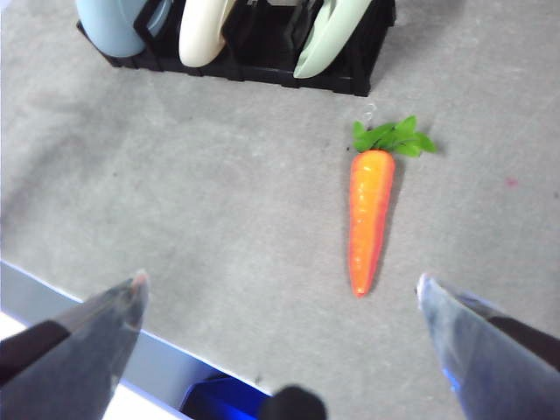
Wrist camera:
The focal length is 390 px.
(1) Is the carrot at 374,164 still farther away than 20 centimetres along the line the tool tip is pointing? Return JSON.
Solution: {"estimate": true}
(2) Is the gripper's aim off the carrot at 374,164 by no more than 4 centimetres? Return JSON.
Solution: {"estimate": false}
